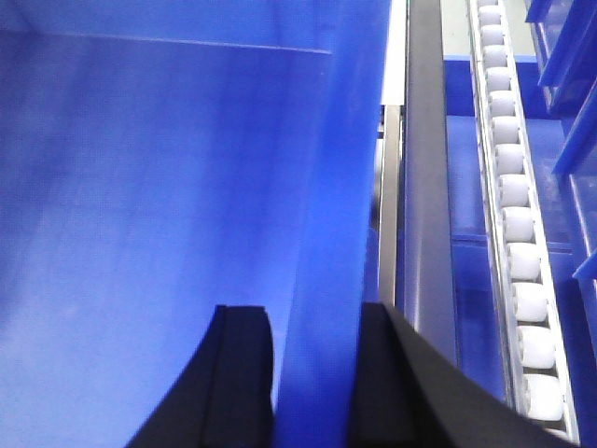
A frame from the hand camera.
Operator: What's the range from the camera to the white roller track at pixel (518,234), in millimeters? Number only.
Robot: 409
Operator: For the point at (408,273) and the point at (310,196), how much farther from the camera is the first, in millimeters? Number only.
Robot: 235
Operator: Give me the range from the camera to the point at (542,237). Measure in millimeters. Number only.
Robot: 399
